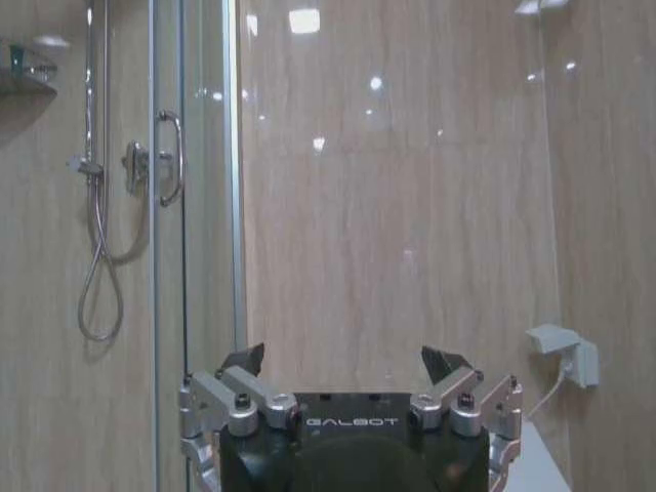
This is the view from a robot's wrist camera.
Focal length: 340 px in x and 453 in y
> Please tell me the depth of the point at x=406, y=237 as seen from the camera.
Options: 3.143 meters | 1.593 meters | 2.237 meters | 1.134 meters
1.134 meters
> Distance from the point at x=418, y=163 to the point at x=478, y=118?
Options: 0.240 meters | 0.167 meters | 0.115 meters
0.240 meters
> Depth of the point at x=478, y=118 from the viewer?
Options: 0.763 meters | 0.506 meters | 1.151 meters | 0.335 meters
1.151 meters
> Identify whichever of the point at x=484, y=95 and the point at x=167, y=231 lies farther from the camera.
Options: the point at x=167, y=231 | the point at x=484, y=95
the point at x=484, y=95
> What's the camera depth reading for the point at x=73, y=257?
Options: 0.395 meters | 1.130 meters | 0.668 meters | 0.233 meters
1.130 meters
